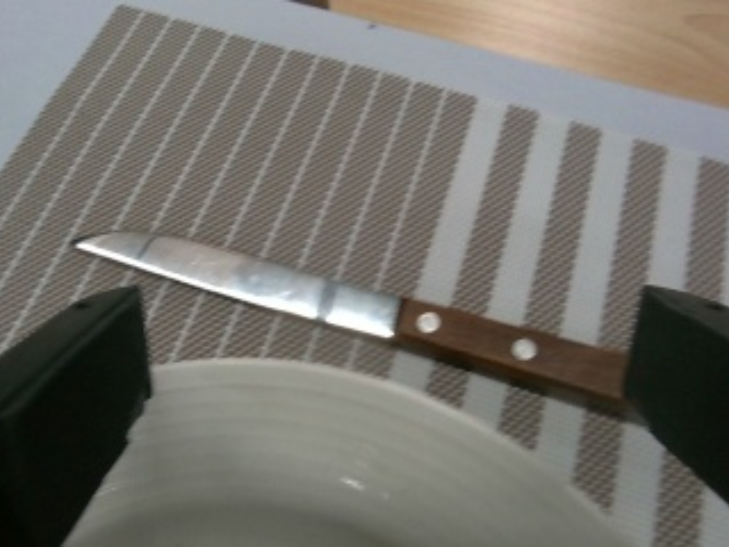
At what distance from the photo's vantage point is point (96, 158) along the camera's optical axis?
6.73 inches

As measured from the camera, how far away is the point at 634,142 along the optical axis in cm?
17.8

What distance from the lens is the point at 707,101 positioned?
0.212m

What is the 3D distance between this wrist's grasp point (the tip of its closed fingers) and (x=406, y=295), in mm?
44

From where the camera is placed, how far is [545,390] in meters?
0.144

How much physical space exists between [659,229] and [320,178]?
0.372ft

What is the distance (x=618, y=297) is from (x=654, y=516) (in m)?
0.061

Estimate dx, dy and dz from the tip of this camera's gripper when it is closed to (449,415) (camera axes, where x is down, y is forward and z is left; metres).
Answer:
(0.025, -0.004, -0.016)

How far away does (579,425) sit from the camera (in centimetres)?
14.3

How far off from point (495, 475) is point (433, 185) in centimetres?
9.7

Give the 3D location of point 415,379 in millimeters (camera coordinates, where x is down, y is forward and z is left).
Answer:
(31, 146, -15)

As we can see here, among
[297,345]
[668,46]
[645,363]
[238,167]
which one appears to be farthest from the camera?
[668,46]

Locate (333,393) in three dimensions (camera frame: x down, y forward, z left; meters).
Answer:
(0.027, 0.110, 0.007)

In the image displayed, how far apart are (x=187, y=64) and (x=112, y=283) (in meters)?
0.091

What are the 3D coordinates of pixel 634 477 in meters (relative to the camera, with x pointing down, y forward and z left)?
(0.056, 0.139, -0.074)

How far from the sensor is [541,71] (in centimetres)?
18.9

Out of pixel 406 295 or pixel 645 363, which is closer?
pixel 645 363

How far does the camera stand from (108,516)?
0.344ft

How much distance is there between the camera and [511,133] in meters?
0.178

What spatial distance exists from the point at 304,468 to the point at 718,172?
0.169 meters

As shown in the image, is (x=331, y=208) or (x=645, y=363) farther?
(x=331, y=208)

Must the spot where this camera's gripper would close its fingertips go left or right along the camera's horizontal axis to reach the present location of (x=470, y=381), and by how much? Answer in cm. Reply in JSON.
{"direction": "right", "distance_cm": 2.8}

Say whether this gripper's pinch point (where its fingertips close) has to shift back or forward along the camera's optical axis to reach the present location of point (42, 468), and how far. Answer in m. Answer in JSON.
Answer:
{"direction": "back", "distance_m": 0.054}

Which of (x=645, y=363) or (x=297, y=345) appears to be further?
(x=297, y=345)

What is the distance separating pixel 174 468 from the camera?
10.7 centimetres

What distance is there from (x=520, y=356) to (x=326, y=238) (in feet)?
0.227

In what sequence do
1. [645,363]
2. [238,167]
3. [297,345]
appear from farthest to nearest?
[238,167], [297,345], [645,363]
